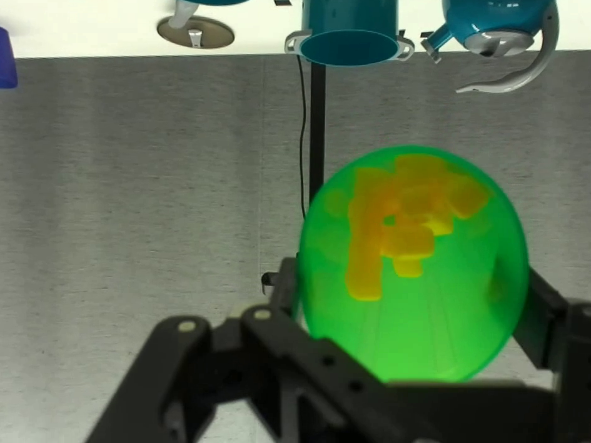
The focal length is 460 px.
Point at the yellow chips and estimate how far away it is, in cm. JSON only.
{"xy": [367, 255], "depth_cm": 15.5}
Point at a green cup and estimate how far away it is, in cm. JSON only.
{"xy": [438, 331], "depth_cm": 15.2}
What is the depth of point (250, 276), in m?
1.052
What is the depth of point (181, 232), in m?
1.066
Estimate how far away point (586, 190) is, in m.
1.044
